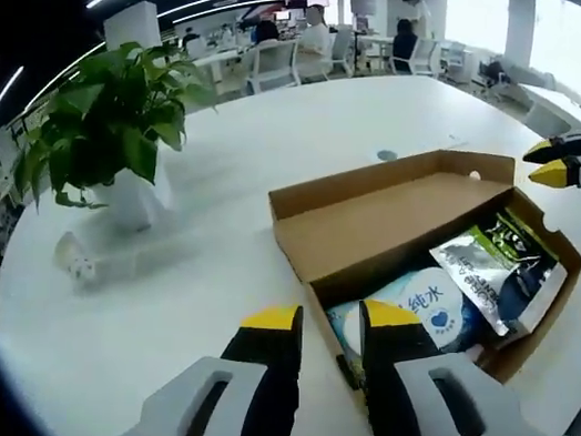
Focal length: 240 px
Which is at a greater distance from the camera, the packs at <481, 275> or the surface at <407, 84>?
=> The surface at <407, 84>
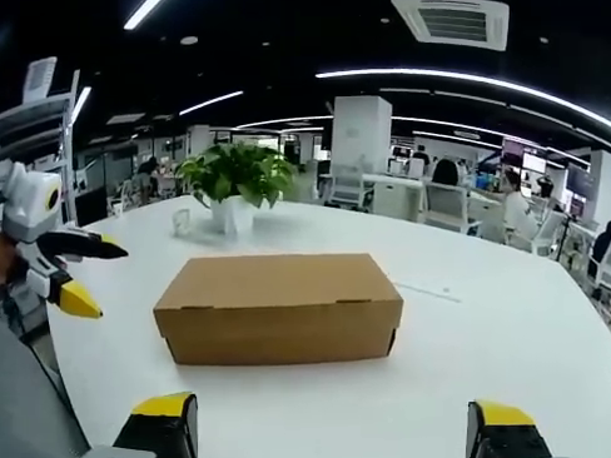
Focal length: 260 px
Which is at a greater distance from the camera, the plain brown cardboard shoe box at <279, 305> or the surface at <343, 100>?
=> The surface at <343, 100>
